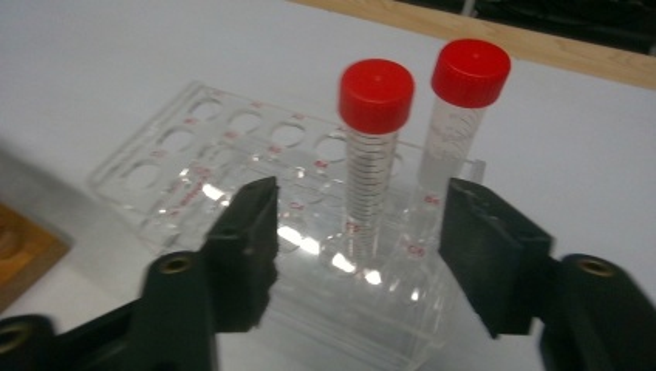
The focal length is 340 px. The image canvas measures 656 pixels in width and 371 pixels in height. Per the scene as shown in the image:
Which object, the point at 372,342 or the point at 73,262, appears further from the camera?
the point at 73,262

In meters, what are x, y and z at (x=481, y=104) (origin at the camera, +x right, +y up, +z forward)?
(0.045, 0.024, 0.098)

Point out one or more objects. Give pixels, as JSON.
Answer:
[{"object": "clear rack", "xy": [192, 155]}]

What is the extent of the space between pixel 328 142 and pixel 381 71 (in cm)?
6.8

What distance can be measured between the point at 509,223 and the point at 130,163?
15.1 centimetres

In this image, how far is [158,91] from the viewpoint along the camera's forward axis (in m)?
0.295

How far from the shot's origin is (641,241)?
0.196 metres

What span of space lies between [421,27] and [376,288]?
35.9 centimetres

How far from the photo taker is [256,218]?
0.247ft

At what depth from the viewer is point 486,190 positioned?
0.089 metres

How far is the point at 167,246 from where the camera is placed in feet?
0.645

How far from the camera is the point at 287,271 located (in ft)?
0.398

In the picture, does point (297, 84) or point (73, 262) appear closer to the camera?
point (73, 262)

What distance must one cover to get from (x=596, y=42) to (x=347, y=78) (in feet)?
5.919

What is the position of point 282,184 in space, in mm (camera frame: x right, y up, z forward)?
(-19, 0, 143)

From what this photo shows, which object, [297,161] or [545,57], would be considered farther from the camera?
[545,57]

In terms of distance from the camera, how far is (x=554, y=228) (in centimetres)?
20.4

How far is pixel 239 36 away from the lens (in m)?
0.349
